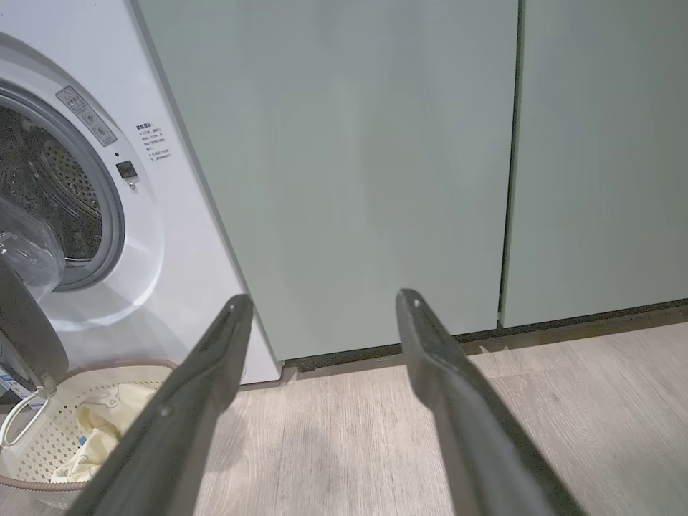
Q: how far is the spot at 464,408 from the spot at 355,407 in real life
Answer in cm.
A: It's about 63.6 cm.
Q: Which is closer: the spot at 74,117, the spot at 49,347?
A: It's the spot at 49,347.
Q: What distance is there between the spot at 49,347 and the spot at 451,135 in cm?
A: I get 54.5 cm.
